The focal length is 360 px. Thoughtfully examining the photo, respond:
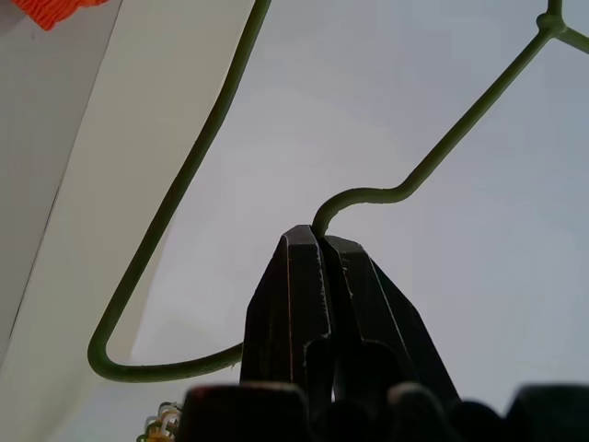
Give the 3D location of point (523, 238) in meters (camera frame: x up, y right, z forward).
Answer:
(-0.030, 0.373, 0.572)

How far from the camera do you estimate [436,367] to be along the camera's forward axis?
6.1cm

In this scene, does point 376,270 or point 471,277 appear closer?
point 376,270

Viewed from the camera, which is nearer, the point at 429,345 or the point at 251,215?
the point at 429,345

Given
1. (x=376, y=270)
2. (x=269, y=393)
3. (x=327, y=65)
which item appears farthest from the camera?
(x=327, y=65)

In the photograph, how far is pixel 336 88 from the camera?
56.3 centimetres

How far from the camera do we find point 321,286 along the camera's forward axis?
6.8cm

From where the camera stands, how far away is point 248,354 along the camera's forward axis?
0.063m

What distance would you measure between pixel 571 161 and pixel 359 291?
0.664 meters

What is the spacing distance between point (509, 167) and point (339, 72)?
0.302m

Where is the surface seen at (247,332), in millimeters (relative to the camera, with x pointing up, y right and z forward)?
(-21, -8, 67)

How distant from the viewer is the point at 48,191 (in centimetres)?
30.7

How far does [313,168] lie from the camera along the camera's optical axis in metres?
0.571

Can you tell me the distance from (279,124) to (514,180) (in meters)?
0.377

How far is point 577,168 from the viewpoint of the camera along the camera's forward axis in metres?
0.564

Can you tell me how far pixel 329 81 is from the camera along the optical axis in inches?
22.11

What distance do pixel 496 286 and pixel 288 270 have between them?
616 mm

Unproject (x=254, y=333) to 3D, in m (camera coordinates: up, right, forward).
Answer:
(-0.020, -0.006, 0.065)

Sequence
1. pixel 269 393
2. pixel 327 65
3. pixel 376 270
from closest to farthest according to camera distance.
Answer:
pixel 269 393 → pixel 376 270 → pixel 327 65

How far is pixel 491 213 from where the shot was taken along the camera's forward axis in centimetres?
56.4

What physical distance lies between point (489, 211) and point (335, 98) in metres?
0.299

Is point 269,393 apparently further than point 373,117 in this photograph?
No

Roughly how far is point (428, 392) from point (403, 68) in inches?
23.13
